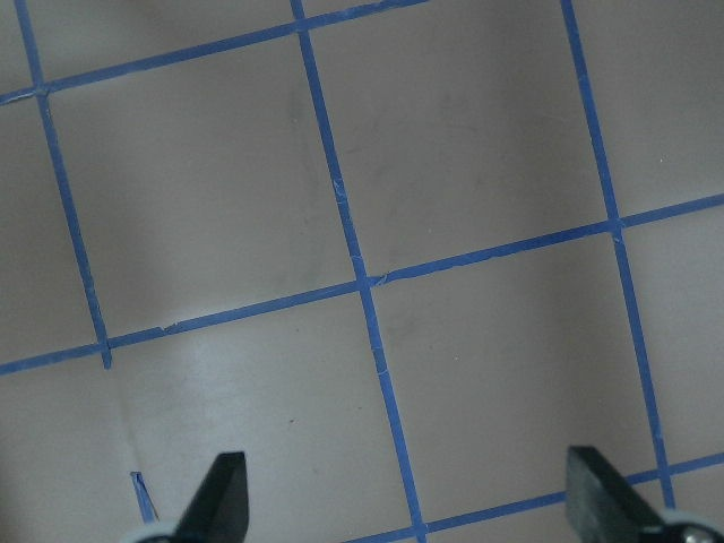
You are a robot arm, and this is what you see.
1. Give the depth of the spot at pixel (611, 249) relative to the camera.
Roughly 48.5 cm from the viewpoint.
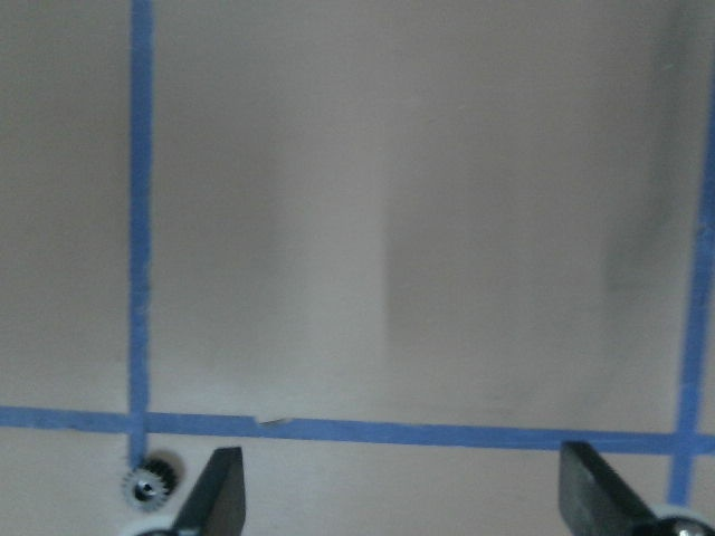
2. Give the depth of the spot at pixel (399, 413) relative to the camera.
Roughly 23.3 cm from the viewpoint.
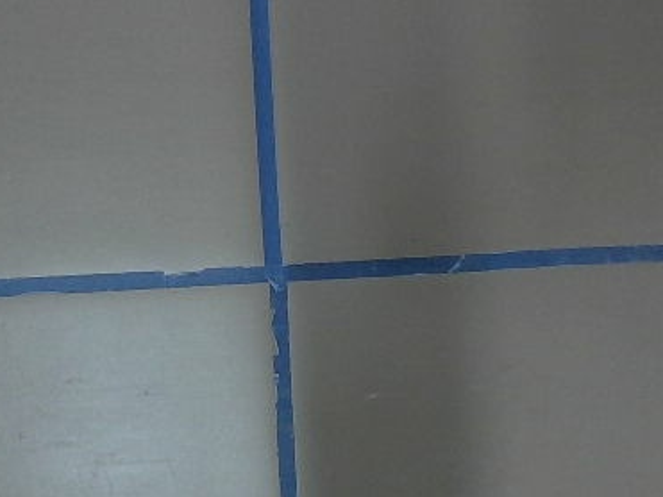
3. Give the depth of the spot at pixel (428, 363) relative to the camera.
Roughly 47.7 cm from the viewpoint.
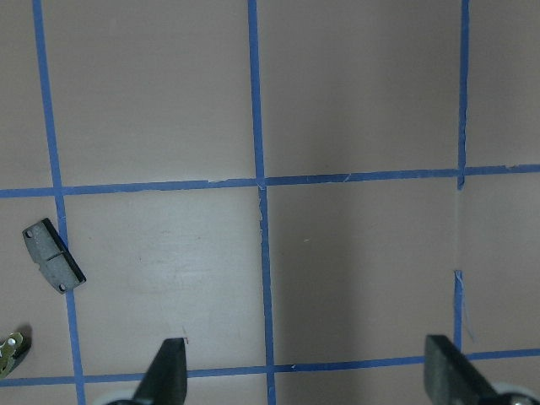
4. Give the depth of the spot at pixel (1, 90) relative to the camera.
Roughly 44.4 cm from the viewpoint.
